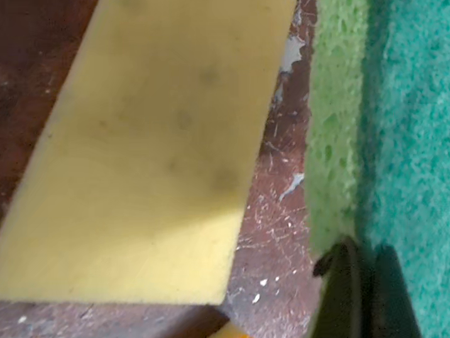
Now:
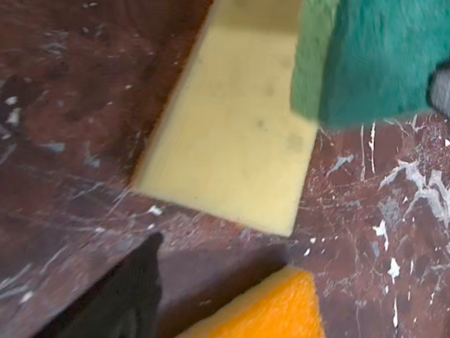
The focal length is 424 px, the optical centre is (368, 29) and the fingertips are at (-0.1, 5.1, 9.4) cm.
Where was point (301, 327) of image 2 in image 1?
out of view
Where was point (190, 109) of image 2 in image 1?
[58, 167]
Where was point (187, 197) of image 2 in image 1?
[58, 292]
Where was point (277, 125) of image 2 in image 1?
[197, 163]
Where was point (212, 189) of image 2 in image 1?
[98, 272]
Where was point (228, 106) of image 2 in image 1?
[119, 152]
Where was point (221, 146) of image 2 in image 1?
[111, 209]
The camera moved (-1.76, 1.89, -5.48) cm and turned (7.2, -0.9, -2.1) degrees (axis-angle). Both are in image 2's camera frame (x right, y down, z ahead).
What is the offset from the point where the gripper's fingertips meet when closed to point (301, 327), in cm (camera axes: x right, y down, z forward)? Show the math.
In image 1: out of view, so can't triangulate
Depth ≈ 19.3 cm
Right of the camera ≈ -3.0 cm
Down from the camera ≈ 12.7 cm
From the fingertips = (right, down, depth) - fingertips = (-3.0, 12.7, 19.3) - (-0.1, 5.1, 9.4) = (-2.9, 7.6, 9.9) cm
Between the fingers? no
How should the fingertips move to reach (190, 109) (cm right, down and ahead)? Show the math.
In image 1: (58, 167)
Lens distortion: small
Corrected for the turn = (58, 167) rotated by (-7.2, 0.9, 2.1) degrees = (47, 215)
Parallax in x = 47 - 190 = -143 px
Pixels from centre = 47 - 368 = -321 px
Depth = (focal length × move right - pixels from centre × move ahead) / parallax = (424 × (-1.76) - (-321) × (-5.48)) / (-143) = (-746.24 - 1759.08) / (-143) = -2505.32 / (-143) = 17.5 cm
Right of the camera ≈ -7.4 cm
Down from the camera ≈ 3.1 cm
From the fingertips = (right, down, depth) - fingertips = (-7.4, 3.1, 17.5) - (-0.1, 5.1, 9.4) = (-7.3, -2.0, 8.1) cm
Between the fingers? no
